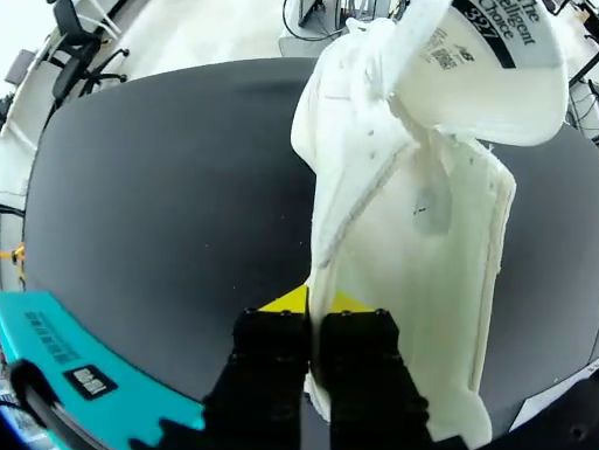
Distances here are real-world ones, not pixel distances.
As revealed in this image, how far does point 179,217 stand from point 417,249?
222 mm

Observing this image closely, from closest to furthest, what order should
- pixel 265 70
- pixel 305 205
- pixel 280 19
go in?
pixel 305 205, pixel 265 70, pixel 280 19

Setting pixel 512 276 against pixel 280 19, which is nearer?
pixel 512 276

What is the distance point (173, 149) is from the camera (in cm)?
24.2

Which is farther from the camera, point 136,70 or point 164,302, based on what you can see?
point 136,70

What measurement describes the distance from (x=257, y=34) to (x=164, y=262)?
1481 millimetres

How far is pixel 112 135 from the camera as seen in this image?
266 millimetres

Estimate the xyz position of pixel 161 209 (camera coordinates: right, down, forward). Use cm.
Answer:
(-14.9, -1.3, 23.6)

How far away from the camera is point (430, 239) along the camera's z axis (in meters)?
0.173

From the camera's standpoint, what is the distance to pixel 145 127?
0.835 ft

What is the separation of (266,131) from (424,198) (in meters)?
0.157

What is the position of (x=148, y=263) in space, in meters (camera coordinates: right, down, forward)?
(-0.166, 0.046, 0.234)

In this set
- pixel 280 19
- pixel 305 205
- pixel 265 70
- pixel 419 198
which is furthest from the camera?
pixel 280 19

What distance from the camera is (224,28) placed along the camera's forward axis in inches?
46.54

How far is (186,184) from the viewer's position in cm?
23.4

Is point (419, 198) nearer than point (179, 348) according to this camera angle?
Yes

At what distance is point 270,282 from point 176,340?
0.431 feet

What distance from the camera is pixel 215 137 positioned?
0.235 metres

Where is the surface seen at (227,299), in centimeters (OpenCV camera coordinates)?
(-6.7, 7.0, 21.6)

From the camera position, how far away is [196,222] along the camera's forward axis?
0.228m

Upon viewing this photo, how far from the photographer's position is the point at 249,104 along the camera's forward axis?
23.3cm

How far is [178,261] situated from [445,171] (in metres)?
0.258

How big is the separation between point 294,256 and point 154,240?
15.5 cm
